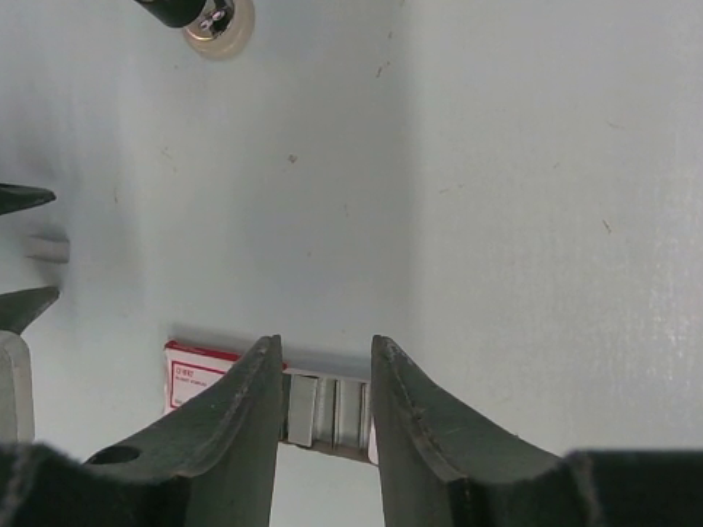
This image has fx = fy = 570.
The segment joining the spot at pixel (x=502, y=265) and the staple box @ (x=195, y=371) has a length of 163 mm.
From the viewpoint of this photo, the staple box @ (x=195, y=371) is 293 mm away.
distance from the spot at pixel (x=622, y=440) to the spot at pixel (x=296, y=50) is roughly 229 mm
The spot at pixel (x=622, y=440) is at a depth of 246 mm.
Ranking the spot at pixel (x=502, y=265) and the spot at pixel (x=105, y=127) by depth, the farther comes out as the spot at pixel (x=105, y=127).
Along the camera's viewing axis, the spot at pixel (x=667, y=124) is 228 mm out.
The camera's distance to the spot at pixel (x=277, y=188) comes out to 280 mm.
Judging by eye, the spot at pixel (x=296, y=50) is 270 mm from the camera.
